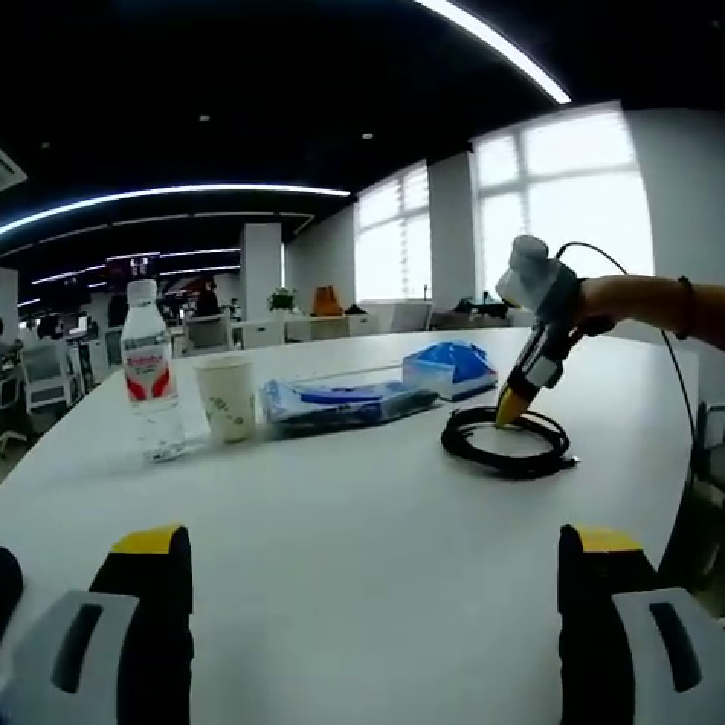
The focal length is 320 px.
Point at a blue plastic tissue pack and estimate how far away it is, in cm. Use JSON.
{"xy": [457, 370], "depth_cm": 46.2}
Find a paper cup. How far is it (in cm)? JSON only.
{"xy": [226, 388], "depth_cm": 30.3}
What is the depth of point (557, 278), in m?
0.27
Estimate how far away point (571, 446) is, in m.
0.28
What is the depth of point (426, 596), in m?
0.13
